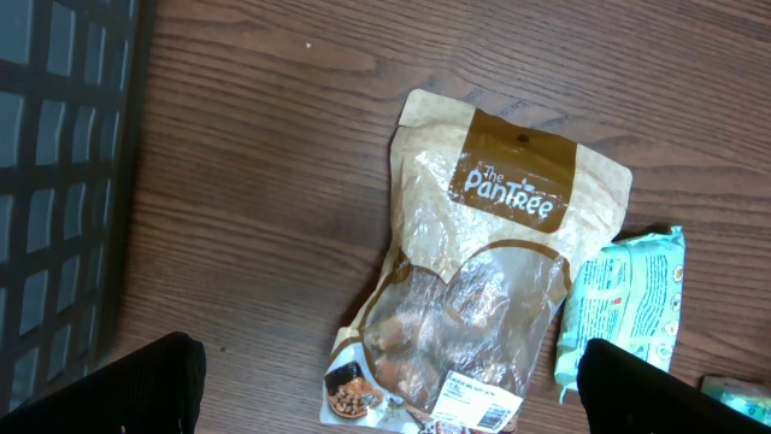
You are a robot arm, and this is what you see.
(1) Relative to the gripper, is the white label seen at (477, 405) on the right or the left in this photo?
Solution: Right.
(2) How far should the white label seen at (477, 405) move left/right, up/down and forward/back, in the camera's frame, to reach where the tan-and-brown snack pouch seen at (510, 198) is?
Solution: Right 1.5 cm, then up 13.1 cm, then back 1.6 cm.
